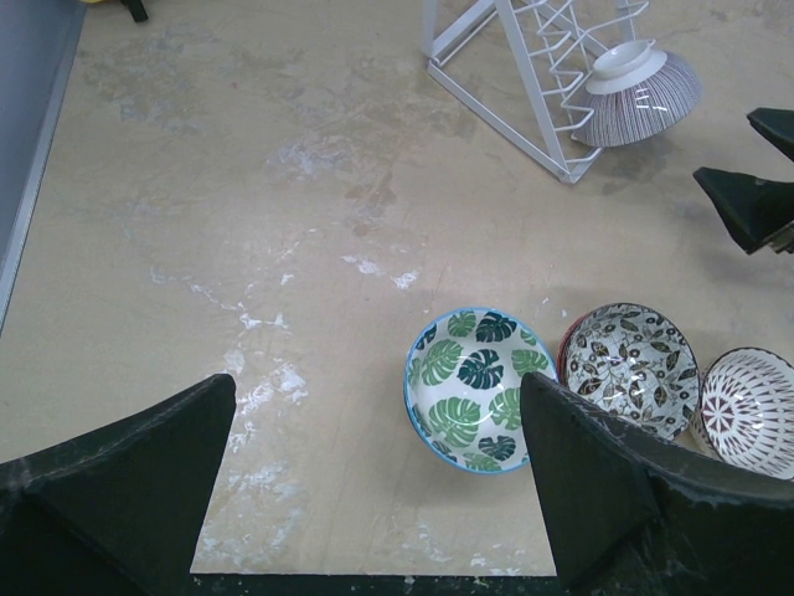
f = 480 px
Prompt: How far apart sideways are the gripper tips and the green leaf bowl at [469, 359], and in what direction, in millimetres? Format: JSON Count right as positive.
Response: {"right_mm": 65}

Prompt: From the fingertips, how far forward (along the gripper axis) is the green leaf bowl at [469, 359], in millimetres? Format: JSON
Response: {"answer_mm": 158}

